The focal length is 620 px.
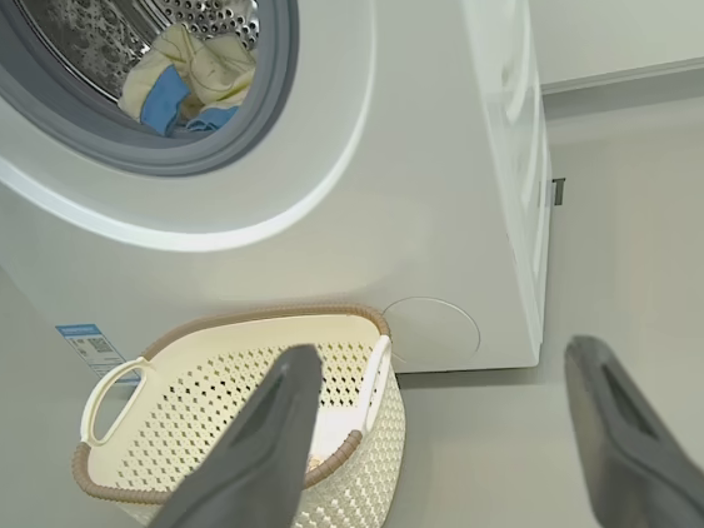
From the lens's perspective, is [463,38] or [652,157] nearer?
[463,38]

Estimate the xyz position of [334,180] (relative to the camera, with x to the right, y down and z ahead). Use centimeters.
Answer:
(-1.5, -7.6, 58.8)

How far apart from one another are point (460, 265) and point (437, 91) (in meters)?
0.17

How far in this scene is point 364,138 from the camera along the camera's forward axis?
1.800ft

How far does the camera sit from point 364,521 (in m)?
0.56

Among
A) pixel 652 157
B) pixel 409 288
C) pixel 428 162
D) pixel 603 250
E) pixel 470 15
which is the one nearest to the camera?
pixel 470 15

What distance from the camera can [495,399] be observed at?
689mm

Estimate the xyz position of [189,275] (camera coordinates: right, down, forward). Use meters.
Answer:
(-0.177, 0.015, 0.719)

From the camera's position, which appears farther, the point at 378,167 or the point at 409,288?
the point at 409,288

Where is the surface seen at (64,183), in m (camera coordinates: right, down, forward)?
(-0.298, -0.082, 0.710)

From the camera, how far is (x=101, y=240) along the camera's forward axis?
720 mm

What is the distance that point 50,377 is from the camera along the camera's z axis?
105.0cm

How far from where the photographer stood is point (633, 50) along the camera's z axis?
3.607 feet

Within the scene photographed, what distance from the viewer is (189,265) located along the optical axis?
70.8cm

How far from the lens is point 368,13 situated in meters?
0.49

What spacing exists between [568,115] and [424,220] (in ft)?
2.60

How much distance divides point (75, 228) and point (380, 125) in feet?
1.23

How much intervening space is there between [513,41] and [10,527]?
82.1 cm

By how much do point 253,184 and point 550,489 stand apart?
42.1 centimetres

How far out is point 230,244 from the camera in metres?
0.67

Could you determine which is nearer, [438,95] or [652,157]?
[438,95]

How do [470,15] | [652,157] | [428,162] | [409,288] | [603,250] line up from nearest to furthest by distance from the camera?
1. [470,15]
2. [428,162]
3. [409,288]
4. [603,250]
5. [652,157]

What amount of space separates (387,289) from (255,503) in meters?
0.57
